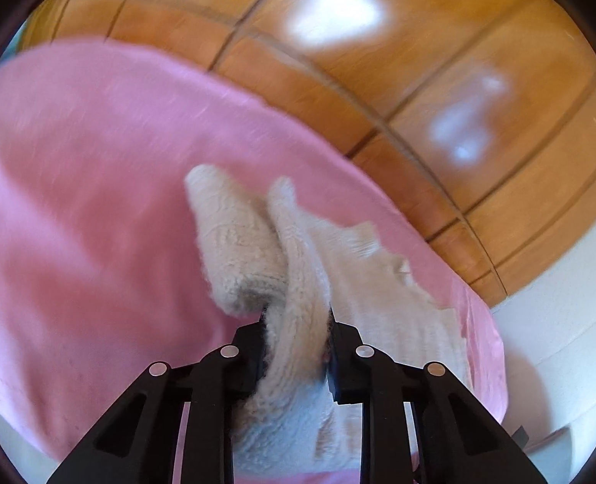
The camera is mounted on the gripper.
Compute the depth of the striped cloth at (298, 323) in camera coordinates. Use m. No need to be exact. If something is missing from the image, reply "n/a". n/a
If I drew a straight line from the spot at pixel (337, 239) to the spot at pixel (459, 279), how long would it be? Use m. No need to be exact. 0.70
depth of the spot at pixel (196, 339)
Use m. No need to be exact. 0.13
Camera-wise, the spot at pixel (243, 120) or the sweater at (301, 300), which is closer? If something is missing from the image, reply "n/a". sweater at (301, 300)
